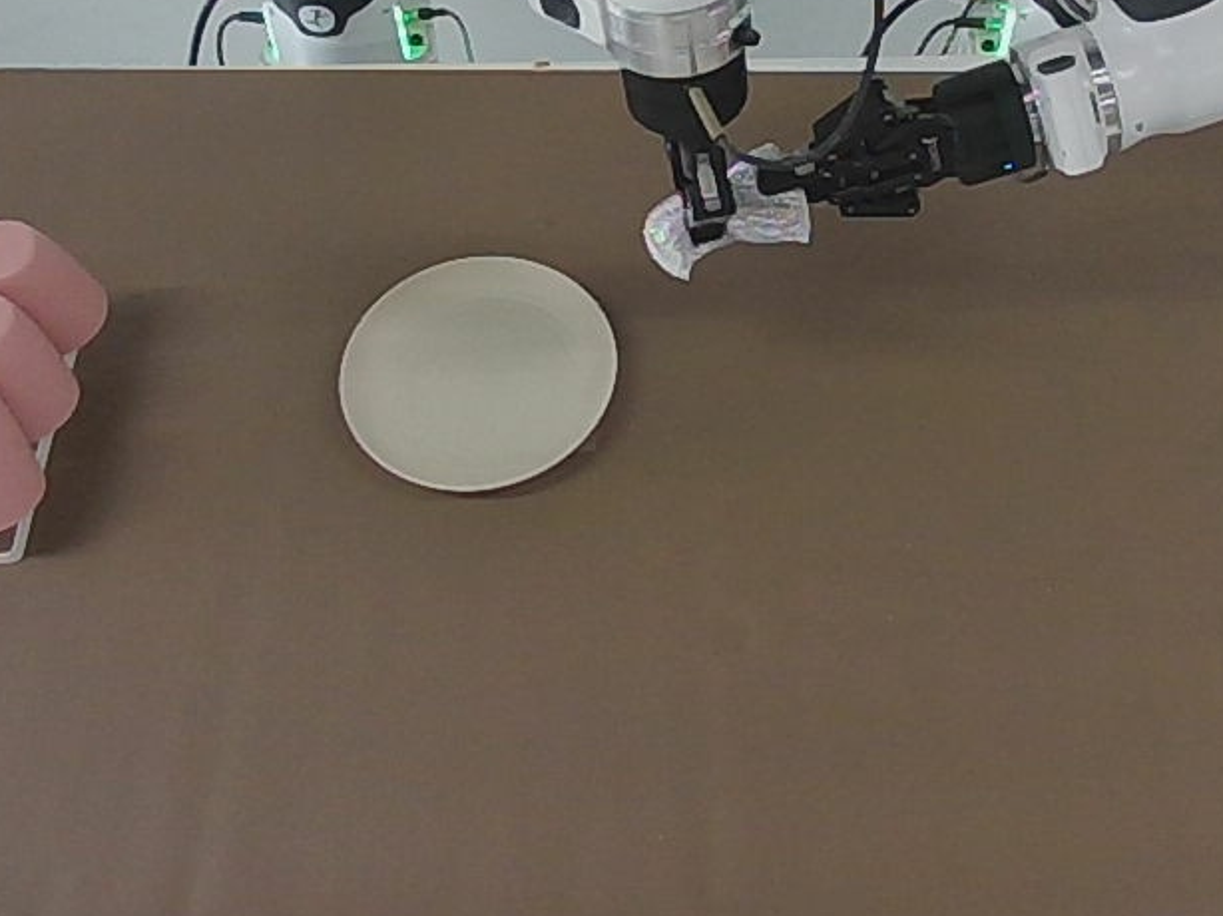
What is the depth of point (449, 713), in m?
0.867
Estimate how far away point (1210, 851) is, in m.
0.820
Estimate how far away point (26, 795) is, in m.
0.829
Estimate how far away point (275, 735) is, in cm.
85.7
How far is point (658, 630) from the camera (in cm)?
90.6
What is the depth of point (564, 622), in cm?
90.8
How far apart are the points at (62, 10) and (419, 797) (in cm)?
158.7
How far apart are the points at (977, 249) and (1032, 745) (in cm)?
44.5
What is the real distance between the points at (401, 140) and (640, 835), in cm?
68.0
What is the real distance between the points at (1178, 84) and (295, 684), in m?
0.724
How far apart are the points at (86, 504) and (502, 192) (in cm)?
43.9
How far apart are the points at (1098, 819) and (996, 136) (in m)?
0.469
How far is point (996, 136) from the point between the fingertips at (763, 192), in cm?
15.9
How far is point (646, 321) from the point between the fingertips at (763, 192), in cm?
26.6
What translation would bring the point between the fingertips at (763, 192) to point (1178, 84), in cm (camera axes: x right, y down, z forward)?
25.2, -5.9, -8.0
